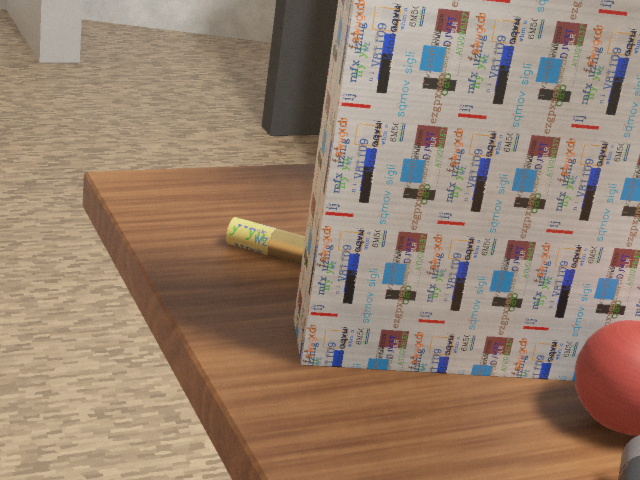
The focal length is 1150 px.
Range to the battery at (265, 240)?
Looks like 0.74 metres.
What distance is the point at (323, 9) from the camera at?
The depth is 3.26 metres.
How far back from the lens is the point at (321, 101)?
I'd say 3.39 metres.
Length of the straight line joining the battery at (265, 240) and the point at (441, 105)?
~0.20 metres
Given the point at (441, 105) and the point at (299, 167), return the one closer to the camera.
The point at (441, 105) is in front.
Please give distance of the point at (323, 9) from the point at (607, 170).
Close to 2.73 metres.
